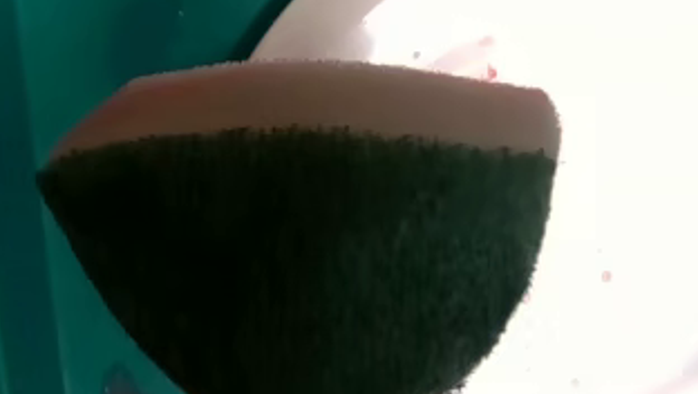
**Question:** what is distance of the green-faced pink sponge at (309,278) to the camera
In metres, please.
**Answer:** The green-faced pink sponge at (309,278) sits about 0.086 m away.

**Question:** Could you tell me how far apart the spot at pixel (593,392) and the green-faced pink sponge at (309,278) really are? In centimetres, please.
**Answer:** It's about 16.8 cm.

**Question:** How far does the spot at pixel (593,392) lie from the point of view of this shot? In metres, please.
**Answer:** About 0.225 m from the camera.

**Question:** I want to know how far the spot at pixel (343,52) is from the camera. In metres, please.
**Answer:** Close to 0.184 m.

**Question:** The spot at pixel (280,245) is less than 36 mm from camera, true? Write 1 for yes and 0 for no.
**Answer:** 0

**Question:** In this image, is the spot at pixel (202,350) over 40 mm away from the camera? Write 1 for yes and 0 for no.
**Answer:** 1

